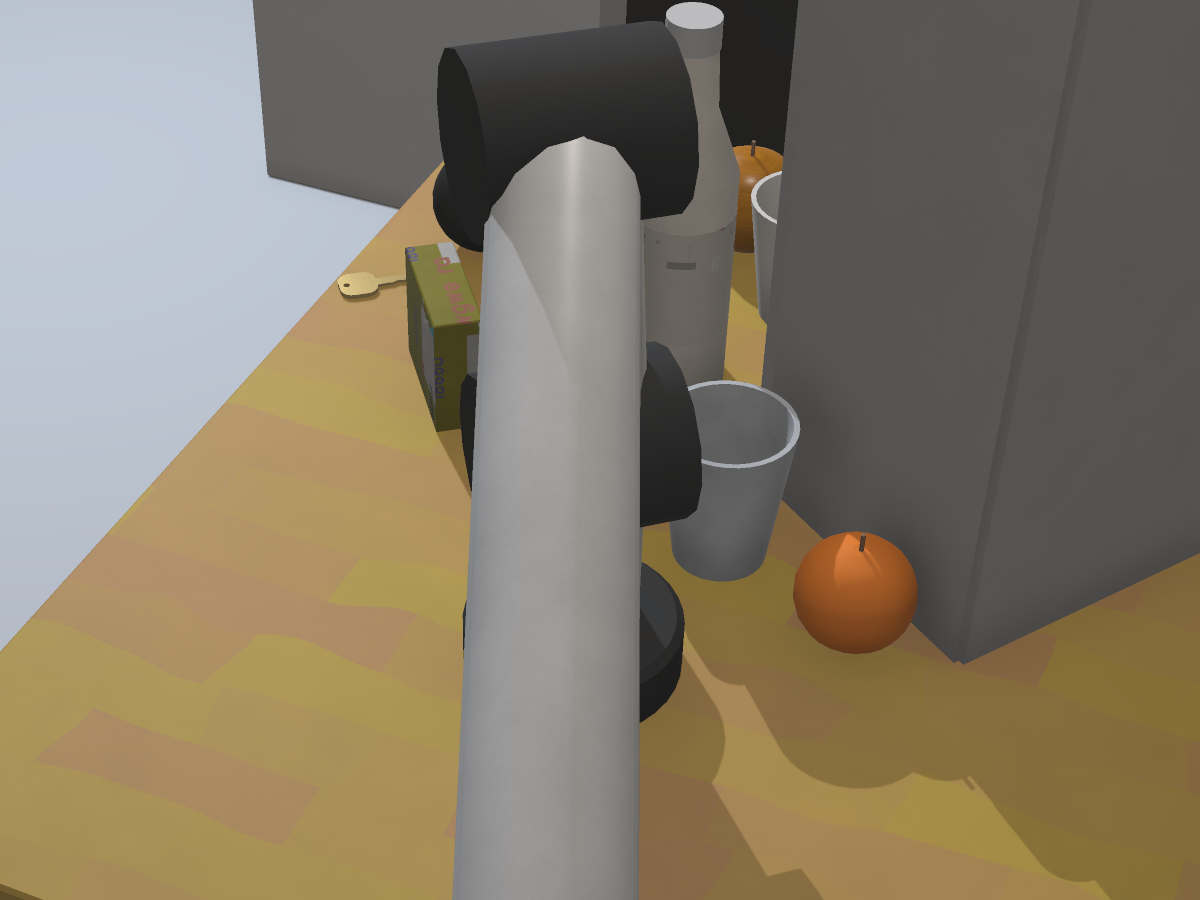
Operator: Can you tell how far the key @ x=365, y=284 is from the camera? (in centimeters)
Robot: 127.8 centimetres
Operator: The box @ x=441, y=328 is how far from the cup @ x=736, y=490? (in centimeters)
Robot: 20.0 centimetres
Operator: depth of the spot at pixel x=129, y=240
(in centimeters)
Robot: 294.3 centimetres
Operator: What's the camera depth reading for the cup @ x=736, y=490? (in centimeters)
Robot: 103.2 centimetres
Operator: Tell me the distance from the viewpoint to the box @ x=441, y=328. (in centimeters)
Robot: 112.8 centimetres
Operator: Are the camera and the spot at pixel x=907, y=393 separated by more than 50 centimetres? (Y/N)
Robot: Y
